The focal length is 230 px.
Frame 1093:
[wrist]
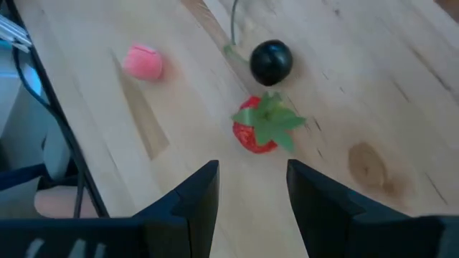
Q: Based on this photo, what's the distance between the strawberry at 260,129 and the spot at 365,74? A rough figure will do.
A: approx. 0.06 meters
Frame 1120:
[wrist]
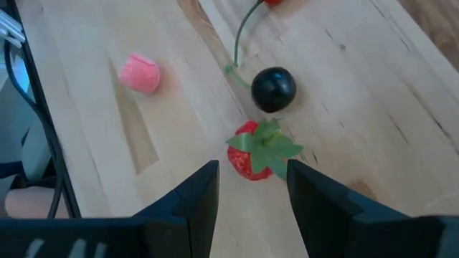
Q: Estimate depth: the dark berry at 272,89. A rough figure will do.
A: approx. 0.12 meters
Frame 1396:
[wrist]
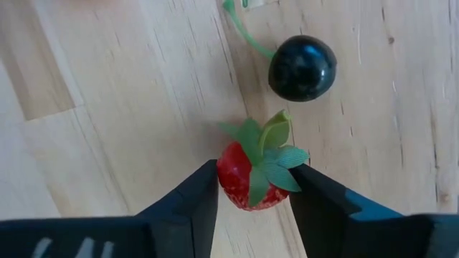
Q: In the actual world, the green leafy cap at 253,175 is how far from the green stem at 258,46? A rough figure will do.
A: approx. 0.05 meters
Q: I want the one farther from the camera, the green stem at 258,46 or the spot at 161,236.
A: the green stem at 258,46
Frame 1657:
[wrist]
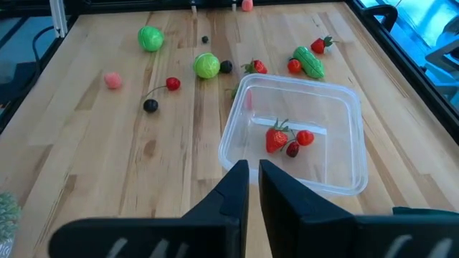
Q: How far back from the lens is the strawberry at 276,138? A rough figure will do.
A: approx. 0.33 meters
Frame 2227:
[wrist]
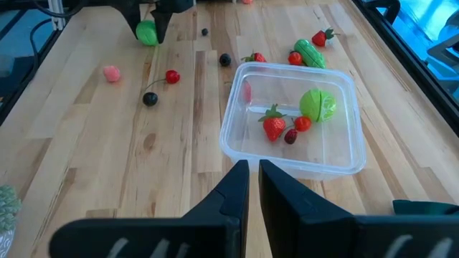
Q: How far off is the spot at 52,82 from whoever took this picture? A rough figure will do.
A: approx. 0.43 meters
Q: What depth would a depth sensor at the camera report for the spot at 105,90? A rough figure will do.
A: approx. 0.41 meters
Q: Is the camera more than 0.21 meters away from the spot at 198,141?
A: yes
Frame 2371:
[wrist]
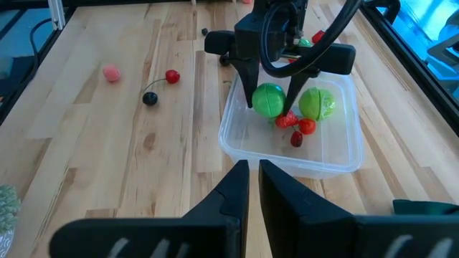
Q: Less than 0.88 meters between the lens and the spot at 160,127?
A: yes
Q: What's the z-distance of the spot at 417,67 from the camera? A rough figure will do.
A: approx. 0.48 meters
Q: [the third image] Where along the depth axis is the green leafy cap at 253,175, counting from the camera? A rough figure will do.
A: approx. 0.09 meters
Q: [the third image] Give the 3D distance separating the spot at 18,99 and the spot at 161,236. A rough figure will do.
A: approx. 0.12 meters
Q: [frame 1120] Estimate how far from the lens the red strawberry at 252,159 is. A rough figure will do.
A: approx. 0.12 meters
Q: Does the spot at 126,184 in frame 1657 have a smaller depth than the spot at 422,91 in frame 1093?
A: no
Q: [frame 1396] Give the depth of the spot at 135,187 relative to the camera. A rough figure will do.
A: approx. 0.12 meters
